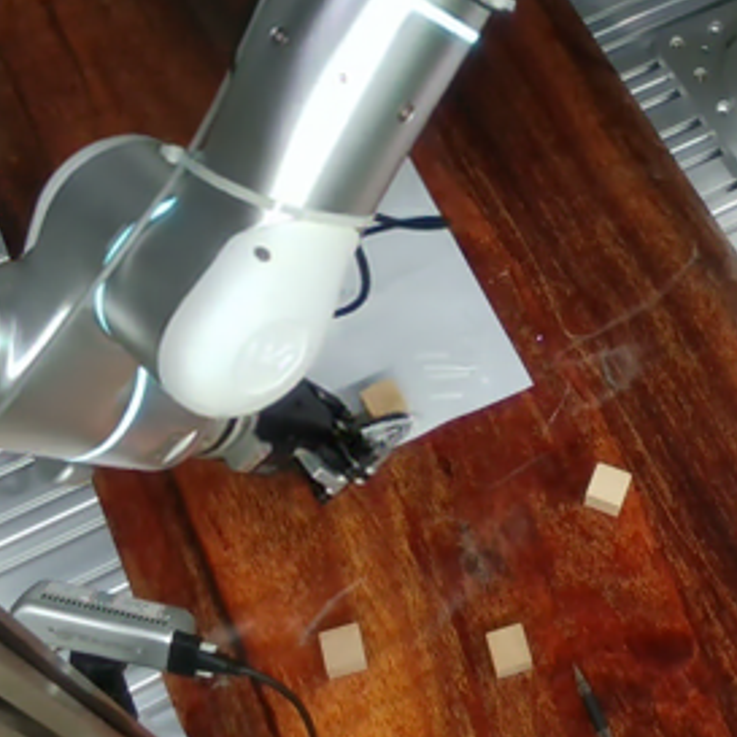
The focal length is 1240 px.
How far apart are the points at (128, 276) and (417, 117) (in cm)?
16.9
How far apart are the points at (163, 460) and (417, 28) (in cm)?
35.6
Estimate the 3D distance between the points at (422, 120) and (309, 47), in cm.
7.1
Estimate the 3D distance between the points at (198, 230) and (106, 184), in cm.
7.8
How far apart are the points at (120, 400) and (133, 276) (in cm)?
13.2
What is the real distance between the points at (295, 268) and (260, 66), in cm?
10.1
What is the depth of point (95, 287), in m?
0.649
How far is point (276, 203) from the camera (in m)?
0.610
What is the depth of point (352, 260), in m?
0.655
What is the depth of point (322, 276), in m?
0.638
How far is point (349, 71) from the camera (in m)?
0.598
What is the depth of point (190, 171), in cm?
68.3
